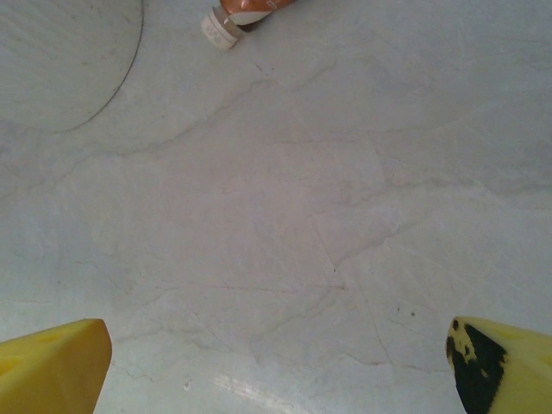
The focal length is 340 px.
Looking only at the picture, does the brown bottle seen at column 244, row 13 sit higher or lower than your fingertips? higher
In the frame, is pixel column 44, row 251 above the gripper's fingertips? yes
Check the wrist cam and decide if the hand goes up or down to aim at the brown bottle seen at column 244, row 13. up
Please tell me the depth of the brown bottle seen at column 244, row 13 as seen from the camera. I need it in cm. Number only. 27.8
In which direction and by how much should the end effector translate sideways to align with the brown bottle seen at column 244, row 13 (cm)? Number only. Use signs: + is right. -2.5
